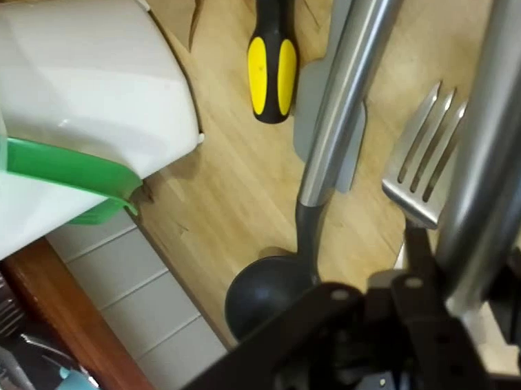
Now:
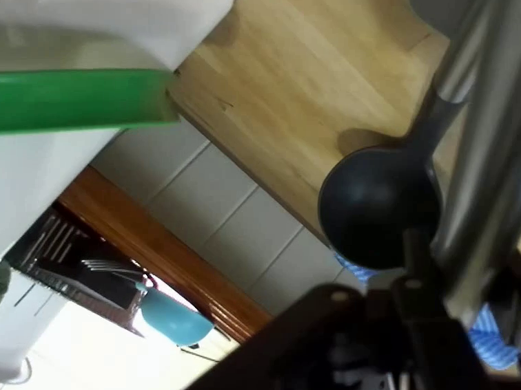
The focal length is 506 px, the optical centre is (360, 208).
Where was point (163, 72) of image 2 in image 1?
[135, 175]
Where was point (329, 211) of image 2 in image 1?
[235, 303]
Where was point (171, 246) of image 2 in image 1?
[103, 335]
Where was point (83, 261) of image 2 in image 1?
[22, 335]
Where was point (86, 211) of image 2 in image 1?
[41, 292]
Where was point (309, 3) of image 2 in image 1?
[244, 149]
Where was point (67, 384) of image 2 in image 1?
out of view
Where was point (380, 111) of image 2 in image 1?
[284, 230]
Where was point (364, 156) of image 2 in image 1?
[269, 263]
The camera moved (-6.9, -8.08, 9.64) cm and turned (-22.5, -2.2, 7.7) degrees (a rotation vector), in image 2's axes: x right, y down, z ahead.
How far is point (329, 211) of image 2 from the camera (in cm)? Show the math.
In image 1: (235, 303)
Lens distortion: small
Without the rotation = (235, 303) rotated by (22.5, 2.2, -7.7) degrees = (256, 117)
Disparity in y = 117 - 211 = -94 px
Pixels from centre = 117 - 208 = -91 px
Depth = (focal length · move down - pixels from centre · move ahead) / disparity = (506 · (-8.08) - (-91) · 9.64) / (-94) = (-4088.48 - (-877.24)) / (-94) = -3211.24 / (-94) = 34.2 cm
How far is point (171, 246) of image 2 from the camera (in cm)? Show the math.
In image 1: (103, 335)
Lens distortion: small
Without the rotation = (103, 335) rotated by (22.5, 2.2, -7.7) degrees = (140, 164)
Disparity in y = 164 - 246 = -82 px
Pixels from centre = 164 - 208 = -44 px
Depth = (focal length · move down - pixels from centre · move ahead) / disparity = (506 · (-8.08) - (-44) · 9.64) / (-82) = (-4088.48 - (-424.16)) / (-82) = -3664.32 / (-82) = 44.7 cm
